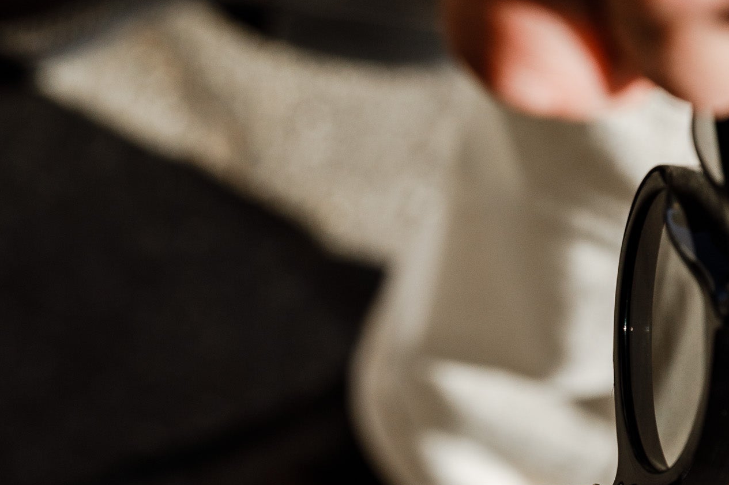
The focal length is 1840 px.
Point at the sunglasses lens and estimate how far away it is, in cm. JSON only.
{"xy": [676, 343], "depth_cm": 30.4}
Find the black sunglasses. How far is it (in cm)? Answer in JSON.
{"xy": [657, 306], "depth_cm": 31.0}
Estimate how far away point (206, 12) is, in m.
0.64
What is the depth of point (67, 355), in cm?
59.7
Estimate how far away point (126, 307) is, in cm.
60.3
